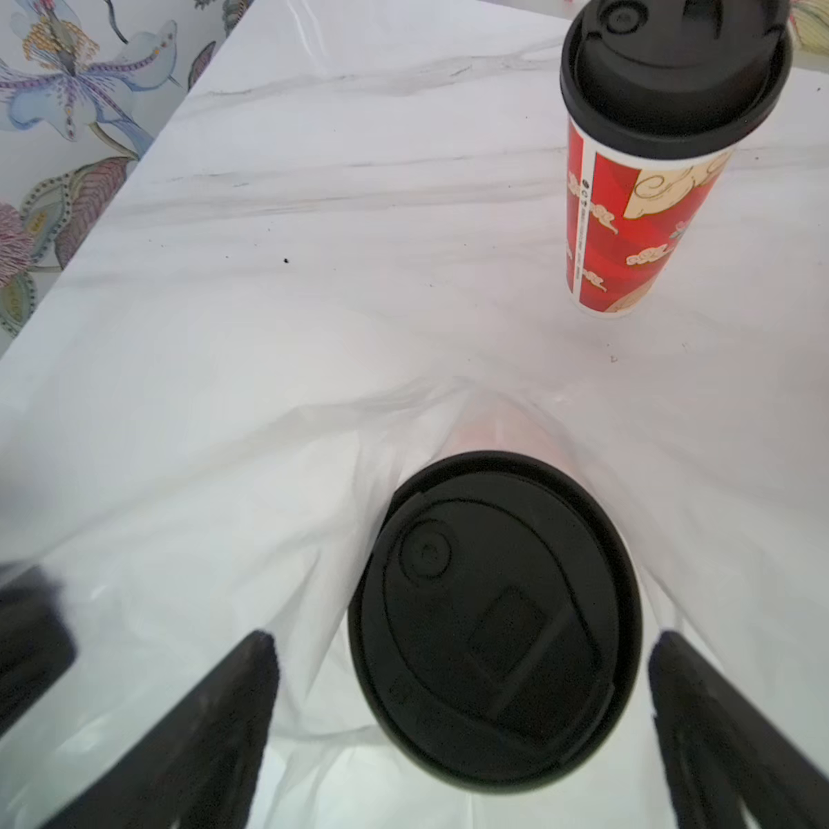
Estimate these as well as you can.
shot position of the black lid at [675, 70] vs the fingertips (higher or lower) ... Higher.
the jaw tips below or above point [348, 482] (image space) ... Below.
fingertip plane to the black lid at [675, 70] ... 14.2 cm.
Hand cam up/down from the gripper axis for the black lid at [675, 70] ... Up.
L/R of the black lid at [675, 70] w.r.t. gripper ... Right.
